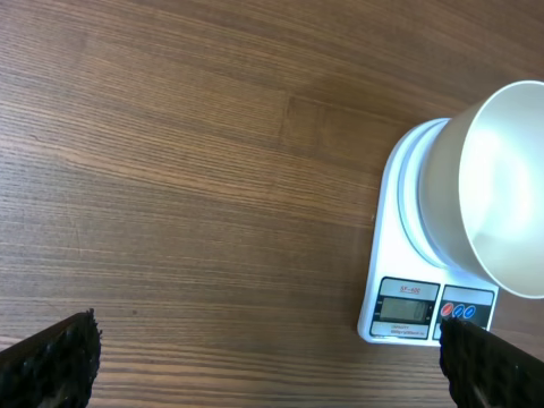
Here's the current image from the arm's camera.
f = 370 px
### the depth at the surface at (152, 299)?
10.9 inches

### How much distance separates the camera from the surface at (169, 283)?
11.1 inches

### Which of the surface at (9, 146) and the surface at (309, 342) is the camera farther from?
the surface at (309, 342)

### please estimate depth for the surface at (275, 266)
12.2 inches

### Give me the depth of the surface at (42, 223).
10.0 inches

